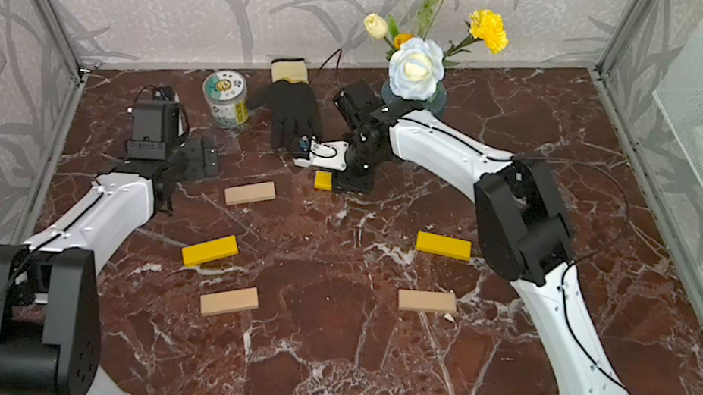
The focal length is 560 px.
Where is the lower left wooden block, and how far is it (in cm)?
(242, 299), 89.2 cm
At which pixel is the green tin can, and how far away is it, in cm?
(225, 91), 108.5 cm
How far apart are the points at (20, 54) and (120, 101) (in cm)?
20.8
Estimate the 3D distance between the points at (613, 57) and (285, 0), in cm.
73.2
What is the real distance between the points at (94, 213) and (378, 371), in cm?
50.3
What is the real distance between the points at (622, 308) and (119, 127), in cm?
96.5
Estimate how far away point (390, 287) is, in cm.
91.7
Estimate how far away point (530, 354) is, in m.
0.850
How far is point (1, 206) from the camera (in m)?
1.006
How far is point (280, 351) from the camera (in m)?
0.854
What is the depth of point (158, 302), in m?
0.902
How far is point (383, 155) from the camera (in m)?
0.800
